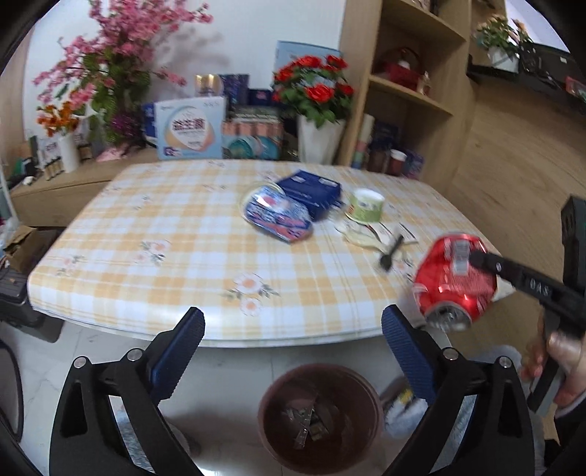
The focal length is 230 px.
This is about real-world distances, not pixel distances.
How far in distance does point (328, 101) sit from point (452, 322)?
2.250 feet

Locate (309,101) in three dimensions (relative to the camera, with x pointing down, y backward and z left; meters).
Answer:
(-0.441, -0.601, -0.057)

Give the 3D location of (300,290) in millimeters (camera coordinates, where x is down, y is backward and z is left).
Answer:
(65, -311, -12)

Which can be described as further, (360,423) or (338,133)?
(338,133)

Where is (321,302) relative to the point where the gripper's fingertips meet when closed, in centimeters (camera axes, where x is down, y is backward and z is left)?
(4.5, -16.8, -4.1)

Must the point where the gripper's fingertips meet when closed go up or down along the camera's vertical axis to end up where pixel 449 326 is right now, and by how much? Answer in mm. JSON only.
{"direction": "down", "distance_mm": 52}

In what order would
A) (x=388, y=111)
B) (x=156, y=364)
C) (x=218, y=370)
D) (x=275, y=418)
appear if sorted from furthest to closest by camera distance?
(x=388, y=111) > (x=218, y=370) > (x=275, y=418) > (x=156, y=364)

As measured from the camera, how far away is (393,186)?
0.695 metres

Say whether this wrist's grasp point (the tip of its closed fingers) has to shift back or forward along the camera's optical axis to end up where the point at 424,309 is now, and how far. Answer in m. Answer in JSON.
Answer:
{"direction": "forward", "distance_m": 0.070}

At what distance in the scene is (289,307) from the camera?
0.286 m

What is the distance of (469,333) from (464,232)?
47.9cm

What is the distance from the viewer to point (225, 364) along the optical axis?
64.2 cm

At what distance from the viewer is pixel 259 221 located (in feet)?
1.232

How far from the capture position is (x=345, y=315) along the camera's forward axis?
289mm

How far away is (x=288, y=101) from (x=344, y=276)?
615mm

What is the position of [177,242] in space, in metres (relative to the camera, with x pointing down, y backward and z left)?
(-0.001, -0.350, 0.195)

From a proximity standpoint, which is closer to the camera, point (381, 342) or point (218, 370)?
point (218, 370)

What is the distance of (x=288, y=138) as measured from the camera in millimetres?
929

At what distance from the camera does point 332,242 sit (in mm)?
405

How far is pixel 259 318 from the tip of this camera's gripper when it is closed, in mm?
158

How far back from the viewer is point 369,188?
0.644 metres

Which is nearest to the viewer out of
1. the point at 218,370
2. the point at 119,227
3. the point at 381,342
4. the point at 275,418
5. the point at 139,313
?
the point at 139,313

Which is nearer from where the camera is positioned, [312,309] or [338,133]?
[312,309]

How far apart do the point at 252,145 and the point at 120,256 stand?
1.782 feet

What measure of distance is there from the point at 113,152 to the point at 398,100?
1.417m

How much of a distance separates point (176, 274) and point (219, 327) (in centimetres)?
10.6

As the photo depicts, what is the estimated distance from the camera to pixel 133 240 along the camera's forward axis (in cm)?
33.6
